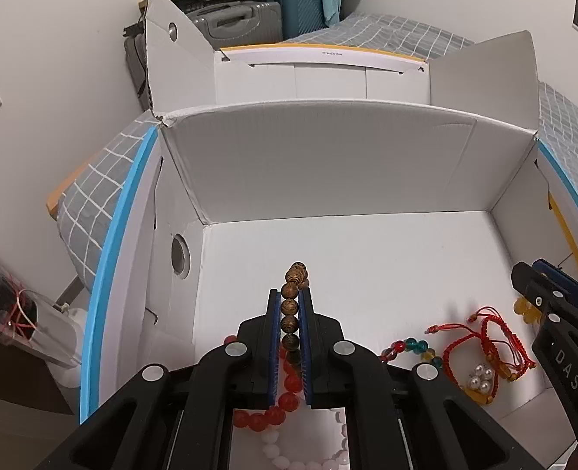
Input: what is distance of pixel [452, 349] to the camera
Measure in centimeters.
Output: Roughly 17.8 centimetres
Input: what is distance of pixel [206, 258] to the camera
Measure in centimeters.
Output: Roughly 23.2 centimetres
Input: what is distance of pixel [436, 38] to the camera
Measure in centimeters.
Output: Roughly 69.7 centimetres
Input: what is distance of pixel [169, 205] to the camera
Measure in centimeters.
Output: Roughly 17.3 centimetres
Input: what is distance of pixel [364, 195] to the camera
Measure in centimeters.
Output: Roughly 23.2 centimetres
